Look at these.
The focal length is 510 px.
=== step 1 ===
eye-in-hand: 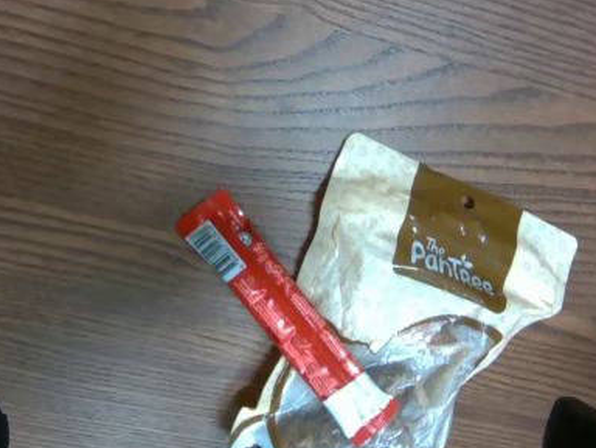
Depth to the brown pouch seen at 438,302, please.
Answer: 10.5 in
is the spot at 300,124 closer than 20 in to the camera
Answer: yes
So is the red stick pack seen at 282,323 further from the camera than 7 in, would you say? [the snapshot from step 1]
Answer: yes
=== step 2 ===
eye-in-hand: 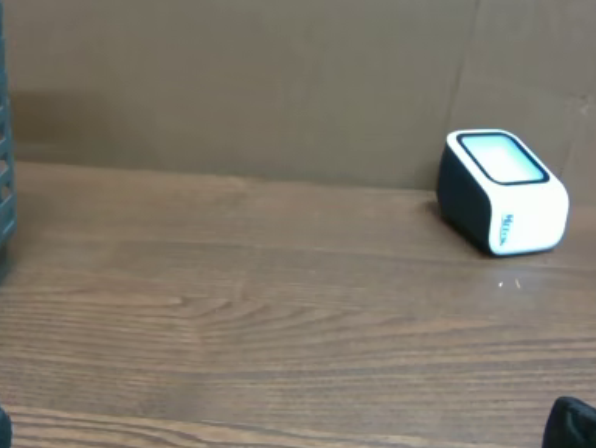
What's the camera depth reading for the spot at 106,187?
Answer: 22.2 in
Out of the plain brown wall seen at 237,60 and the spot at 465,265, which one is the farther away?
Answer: the plain brown wall seen at 237,60
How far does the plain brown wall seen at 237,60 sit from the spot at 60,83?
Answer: 8.4 in
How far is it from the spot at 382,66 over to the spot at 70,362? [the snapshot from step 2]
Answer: 17.0 in
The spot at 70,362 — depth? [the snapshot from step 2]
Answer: 12.6 in
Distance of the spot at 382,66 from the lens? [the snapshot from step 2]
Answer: 22.2 in
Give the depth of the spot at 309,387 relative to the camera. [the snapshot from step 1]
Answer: 10.7 in
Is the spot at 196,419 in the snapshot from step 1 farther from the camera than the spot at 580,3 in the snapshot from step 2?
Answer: no
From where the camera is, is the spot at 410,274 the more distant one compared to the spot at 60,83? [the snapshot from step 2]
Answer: no
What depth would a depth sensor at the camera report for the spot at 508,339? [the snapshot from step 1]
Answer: 11.4 in
